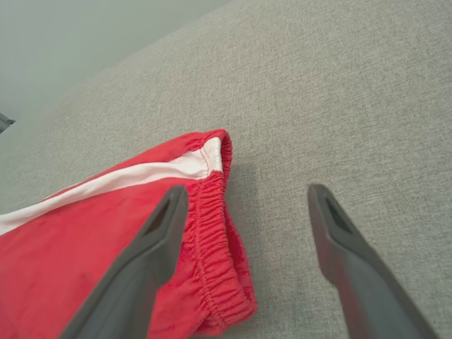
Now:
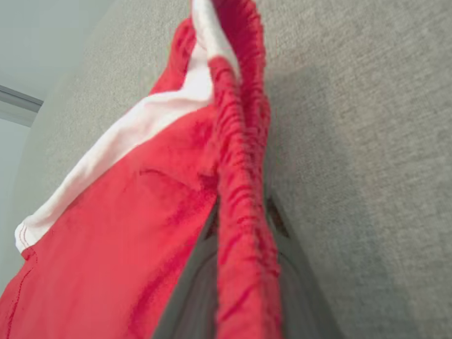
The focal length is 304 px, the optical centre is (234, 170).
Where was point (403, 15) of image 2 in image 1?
[287, 150]
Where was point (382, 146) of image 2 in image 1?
[265, 211]
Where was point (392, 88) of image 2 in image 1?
[275, 184]
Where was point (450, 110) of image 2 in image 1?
[295, 199]
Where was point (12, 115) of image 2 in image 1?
out of view
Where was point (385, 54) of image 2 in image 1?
[275, 167]
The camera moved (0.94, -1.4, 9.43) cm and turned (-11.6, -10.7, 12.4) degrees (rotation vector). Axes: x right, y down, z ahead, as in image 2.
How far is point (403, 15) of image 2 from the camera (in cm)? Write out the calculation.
Match in image 1: (287, 150)
Lens distortion: small
Without the rotation = (287, 150) rotated by (11.6, 10.7, -12.4) degrees = (338, 65)
Disparity in x = 338 - 403 = -65 px
Pixels from centre = 338 - 234 = 104 px
Depth = (focal length · move right - pixels from centre · move ahead) / disparity = (304 · 0.94 - 104 · 9.43) / (-65) = (285.76 - 980.72) / (-65) = -694.96 / (-65) = 10.7 cm
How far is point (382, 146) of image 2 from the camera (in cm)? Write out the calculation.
Match in image 1: (265, 211)
Lens distortion: small
Without the rotation = (265, 211) rotated by (11.6, 10.7, -12.4) degrees = (325, 136)
Disparity in x = 325 - 382 = -57 px
Pixels from centre = 325 - 234 = 91 px
Depth = (focal length · move right - pixels from centre · move ahead) / disparity = (304 · 0.94 - 91 · 9.43) / (-57) = (285.76 - 858.13) / (-57) = -572.37 / (-57) = 10.0 cm
